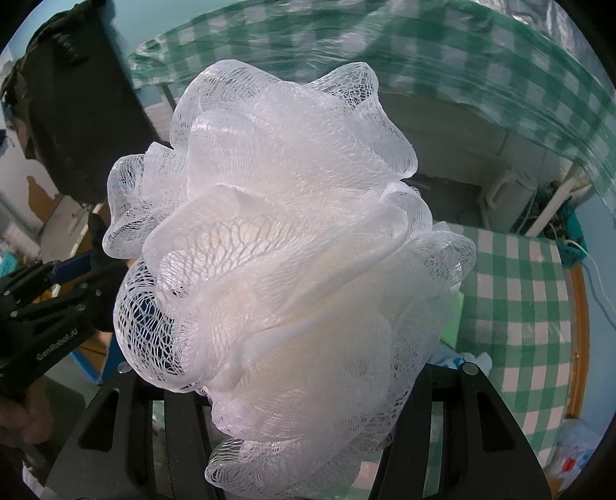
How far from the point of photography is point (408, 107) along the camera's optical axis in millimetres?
602

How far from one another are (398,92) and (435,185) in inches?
27.68

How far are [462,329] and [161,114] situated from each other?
133.6 centimetres

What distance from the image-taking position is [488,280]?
27.5 cm

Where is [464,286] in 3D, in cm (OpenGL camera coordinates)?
(24.1, -5.5, -28.0)

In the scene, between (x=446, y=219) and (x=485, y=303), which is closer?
(x=485, y=303)

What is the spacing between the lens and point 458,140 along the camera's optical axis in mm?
616

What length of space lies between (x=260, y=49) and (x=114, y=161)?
988mm

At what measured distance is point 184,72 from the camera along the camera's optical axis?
0.31m

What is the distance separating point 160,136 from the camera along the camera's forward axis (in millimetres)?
1016

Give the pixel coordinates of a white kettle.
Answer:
[508,196]

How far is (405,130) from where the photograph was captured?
2.237 feet

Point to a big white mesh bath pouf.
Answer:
(285,250)

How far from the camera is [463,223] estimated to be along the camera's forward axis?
0.73 m

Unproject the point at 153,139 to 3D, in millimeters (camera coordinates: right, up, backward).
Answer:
(-770, 584, -996)

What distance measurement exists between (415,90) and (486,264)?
278 millimetres

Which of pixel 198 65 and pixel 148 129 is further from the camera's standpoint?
pixel 148 129

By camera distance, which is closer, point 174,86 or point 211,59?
point 211,59

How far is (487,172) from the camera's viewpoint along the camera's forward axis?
65.6cm
